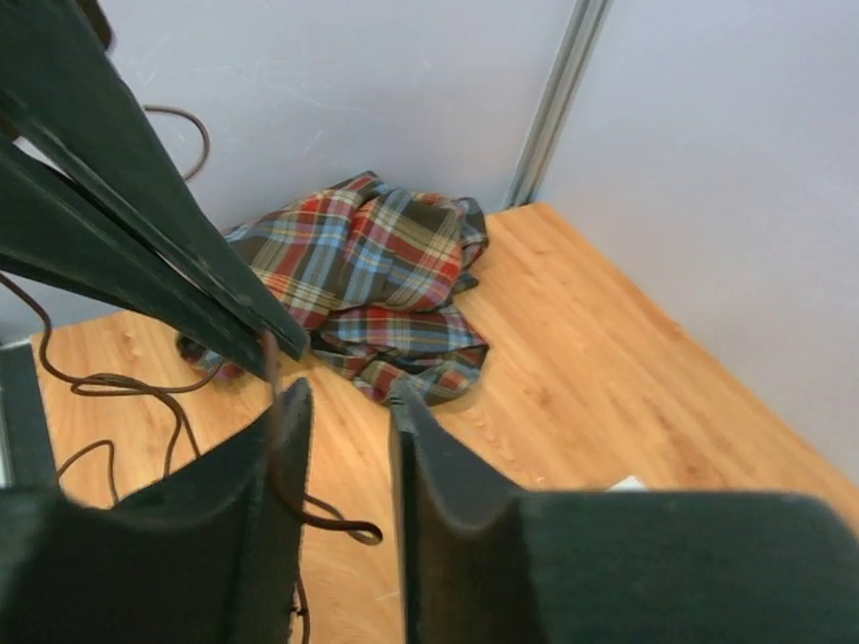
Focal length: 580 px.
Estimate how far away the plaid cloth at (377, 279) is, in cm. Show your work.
True span ≈ 24.4 cm
Opposite edges: (336, 184), (431, 404)
Apparent span = sqrt((431 - 336)^2 + (404 - 184)^2) = 240 px
Depth = focal length * true span / apparent span = 580 * 24.4 / 240 = 59.0 cm
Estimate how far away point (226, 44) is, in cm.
53.0
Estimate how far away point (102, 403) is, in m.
0.550
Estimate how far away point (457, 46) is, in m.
0.654
